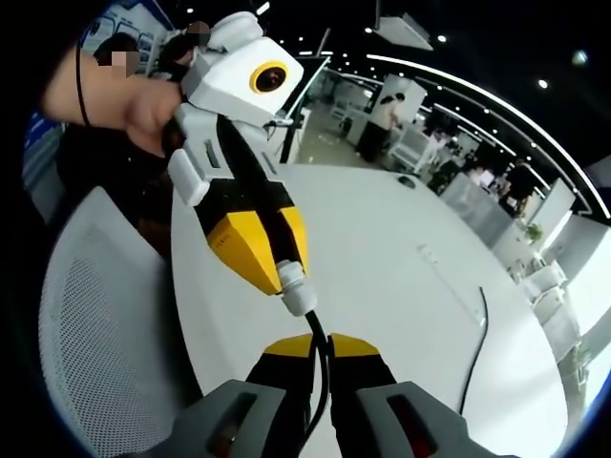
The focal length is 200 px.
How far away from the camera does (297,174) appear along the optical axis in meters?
0.62

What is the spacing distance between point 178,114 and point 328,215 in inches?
16.92

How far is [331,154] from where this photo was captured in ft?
10.01

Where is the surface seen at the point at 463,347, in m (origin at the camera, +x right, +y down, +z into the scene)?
(0.331, 0.247, 0.306)

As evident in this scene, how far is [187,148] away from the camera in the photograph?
0.09 meters

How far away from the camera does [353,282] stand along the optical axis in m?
0.37

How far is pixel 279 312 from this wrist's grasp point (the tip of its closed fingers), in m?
0.17

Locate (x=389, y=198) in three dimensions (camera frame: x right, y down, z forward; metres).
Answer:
(0.274, -0.139, 0.699)

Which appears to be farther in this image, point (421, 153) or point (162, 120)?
point (421, 153)

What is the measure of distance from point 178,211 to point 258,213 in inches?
13.52

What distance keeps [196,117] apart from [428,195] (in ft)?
3.55

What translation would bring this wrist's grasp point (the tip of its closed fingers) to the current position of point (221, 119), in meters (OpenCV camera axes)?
(-0.078, -0.155, 0.003)

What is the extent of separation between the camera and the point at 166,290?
10.14 inches

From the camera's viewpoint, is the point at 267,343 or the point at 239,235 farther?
the point at 267,343

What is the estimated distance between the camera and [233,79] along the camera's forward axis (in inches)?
3.73

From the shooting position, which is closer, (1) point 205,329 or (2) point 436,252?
(1) point 205,329

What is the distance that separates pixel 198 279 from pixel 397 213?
60.6cm

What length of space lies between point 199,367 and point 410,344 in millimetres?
335

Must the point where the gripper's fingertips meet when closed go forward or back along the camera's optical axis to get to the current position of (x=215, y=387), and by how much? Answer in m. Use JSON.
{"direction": "forward", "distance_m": 0.048}

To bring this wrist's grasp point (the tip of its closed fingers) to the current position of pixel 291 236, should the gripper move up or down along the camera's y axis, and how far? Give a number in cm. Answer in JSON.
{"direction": "up", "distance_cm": 6.2}

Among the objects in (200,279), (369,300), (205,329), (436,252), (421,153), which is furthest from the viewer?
(421,153)

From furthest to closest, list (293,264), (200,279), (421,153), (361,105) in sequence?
(361,105) → (421,153) → (200,279) → (293,264)

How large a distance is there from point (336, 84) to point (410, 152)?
3335 mm

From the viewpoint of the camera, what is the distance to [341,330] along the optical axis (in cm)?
28.9

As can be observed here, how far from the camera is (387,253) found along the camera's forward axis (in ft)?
1.51

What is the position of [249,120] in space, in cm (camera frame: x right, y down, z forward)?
(-5.6, -10.0, 14.8)

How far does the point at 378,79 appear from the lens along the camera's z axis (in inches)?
152.51
